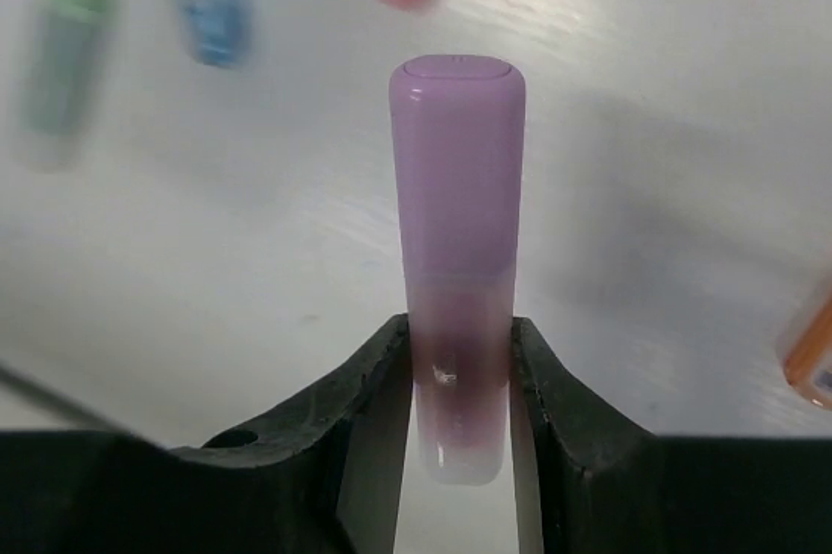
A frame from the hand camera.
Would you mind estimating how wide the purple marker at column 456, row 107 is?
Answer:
23 millimeters
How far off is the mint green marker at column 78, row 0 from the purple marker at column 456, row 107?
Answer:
227 millimeters
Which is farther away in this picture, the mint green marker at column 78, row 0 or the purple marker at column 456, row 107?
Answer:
the mint green marker
